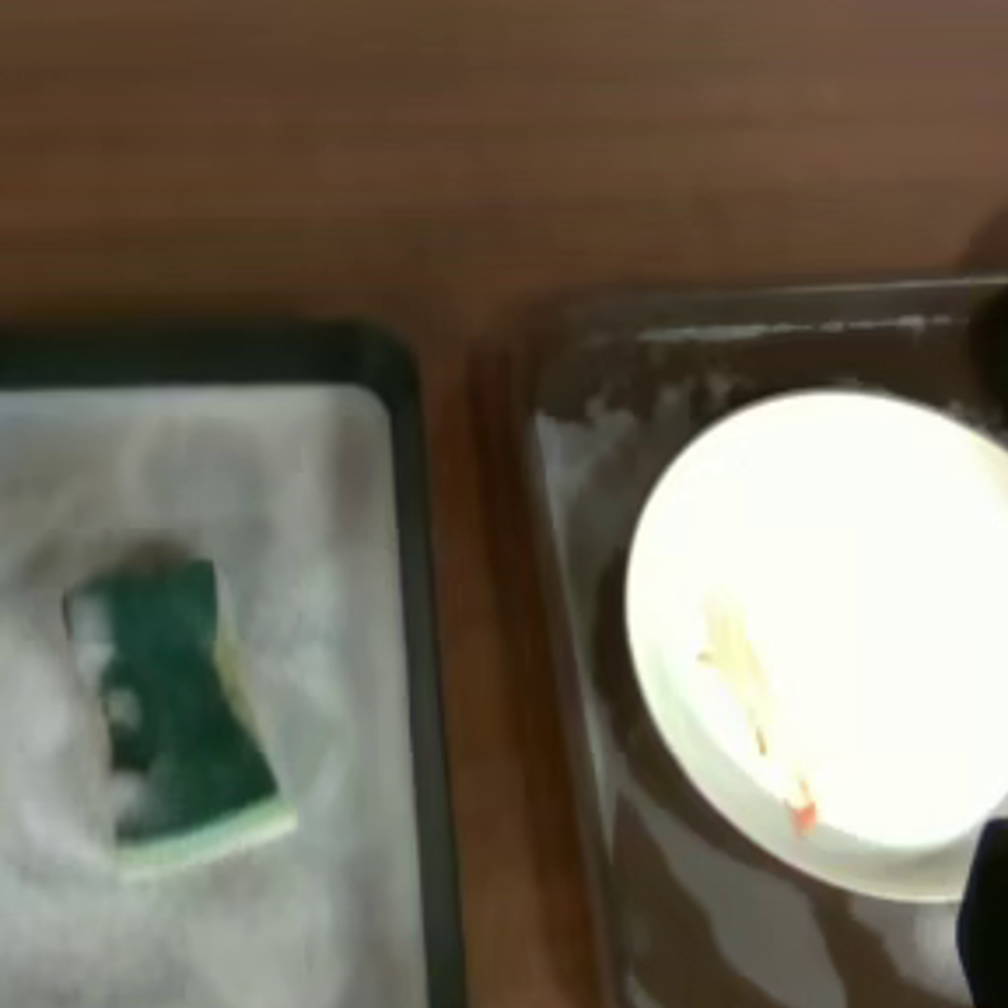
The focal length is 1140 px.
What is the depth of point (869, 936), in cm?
38.3
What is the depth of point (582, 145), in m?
0.52
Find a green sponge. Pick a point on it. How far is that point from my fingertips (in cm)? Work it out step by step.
Where the fingertips would meet: pixel (399, 893), depth ≈ 9.5 cm
Green sponge: pixel (204, 806), depth ≈ 35.4 cm
Ahead = object depth − fingertip depth = 35.4 − 9.5 = 25.9 cm
Right of the fingertips ≈ -6.3 cm
Down from the fingertips ≈ 6.4 cm
Straight-line distance = √(ahead² + right² + down²) = √(25.9² + (-6.3)² + 6.4²) = 27.4 cm
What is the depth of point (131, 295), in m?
0.47
